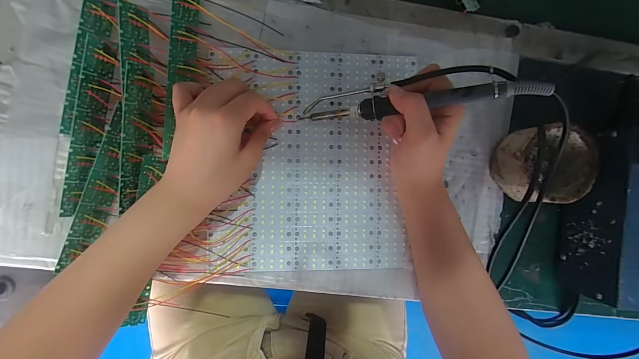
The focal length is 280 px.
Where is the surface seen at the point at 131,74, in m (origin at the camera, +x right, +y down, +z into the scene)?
(-0.164, -0.092, 0.246)

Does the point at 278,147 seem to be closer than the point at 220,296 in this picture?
Yes

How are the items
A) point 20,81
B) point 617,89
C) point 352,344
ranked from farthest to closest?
point 352,344, point 617,89, point 20,81

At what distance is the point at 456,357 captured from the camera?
0.277 metres

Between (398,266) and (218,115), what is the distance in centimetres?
24.9

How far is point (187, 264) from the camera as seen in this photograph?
0.977ft

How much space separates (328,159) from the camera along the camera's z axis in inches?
12.32

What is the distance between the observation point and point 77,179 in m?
0.276

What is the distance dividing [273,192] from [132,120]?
0.483 ft

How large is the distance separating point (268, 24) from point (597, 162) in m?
0.372

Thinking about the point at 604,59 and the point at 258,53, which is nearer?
the point at 258,53

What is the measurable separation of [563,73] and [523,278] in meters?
0.248

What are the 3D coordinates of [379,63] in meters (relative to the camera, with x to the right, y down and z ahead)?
(0.067, -0.130, 0.314)

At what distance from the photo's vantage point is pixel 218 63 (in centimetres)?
30.1

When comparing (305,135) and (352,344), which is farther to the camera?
(352,344)

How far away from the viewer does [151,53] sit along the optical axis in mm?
285

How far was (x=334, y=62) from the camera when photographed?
1.020ft

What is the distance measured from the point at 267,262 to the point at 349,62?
0.239m

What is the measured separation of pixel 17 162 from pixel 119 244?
0.170 m

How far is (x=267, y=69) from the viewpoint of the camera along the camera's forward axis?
305 millimetres

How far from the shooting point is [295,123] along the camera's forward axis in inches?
12.17

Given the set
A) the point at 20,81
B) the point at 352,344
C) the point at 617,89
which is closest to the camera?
the point at 20,81

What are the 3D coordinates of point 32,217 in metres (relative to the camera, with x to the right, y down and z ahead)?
(-0.292, 0.039, 0.286)
